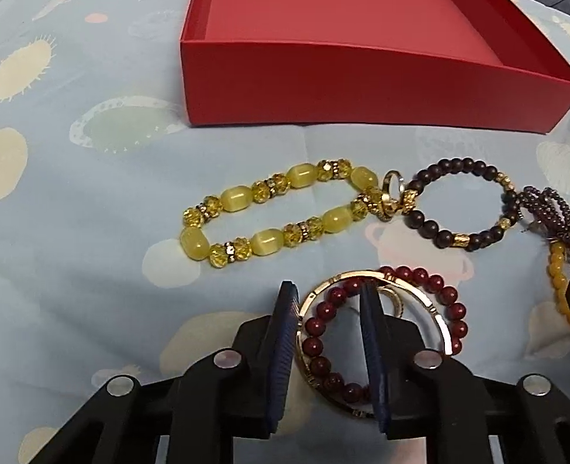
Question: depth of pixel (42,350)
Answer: ~4.5 inches.

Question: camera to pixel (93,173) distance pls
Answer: ~6.1 inches.

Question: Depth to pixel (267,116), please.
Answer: ~6.5 inches.

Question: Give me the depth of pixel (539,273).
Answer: ~5.9 inches.

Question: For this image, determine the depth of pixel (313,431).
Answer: ~4.5 inches.

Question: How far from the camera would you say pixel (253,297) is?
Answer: ~5.4 inches.

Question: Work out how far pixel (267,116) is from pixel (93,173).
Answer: ~3.5 inches.

